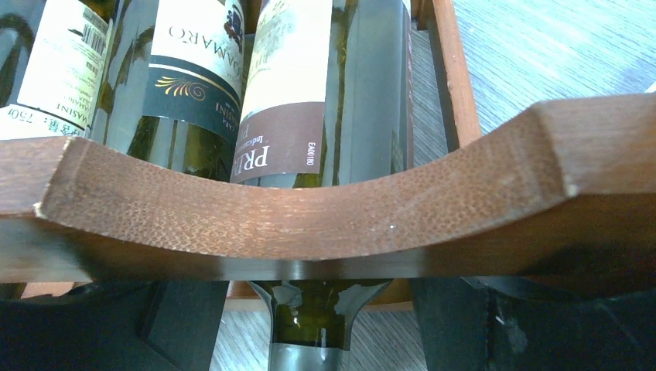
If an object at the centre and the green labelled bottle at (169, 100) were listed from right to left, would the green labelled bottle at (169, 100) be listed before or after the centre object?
After
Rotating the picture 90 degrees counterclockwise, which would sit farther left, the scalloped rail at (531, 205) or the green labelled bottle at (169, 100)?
The green labelled bottle
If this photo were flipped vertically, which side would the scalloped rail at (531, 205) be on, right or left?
Right
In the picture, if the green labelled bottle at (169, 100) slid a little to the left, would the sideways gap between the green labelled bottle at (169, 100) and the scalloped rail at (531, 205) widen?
Yes
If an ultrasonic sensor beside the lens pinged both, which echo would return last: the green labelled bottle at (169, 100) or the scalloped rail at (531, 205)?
The green labelled bottle
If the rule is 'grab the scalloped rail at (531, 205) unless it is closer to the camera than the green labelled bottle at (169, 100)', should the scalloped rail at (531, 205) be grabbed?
No
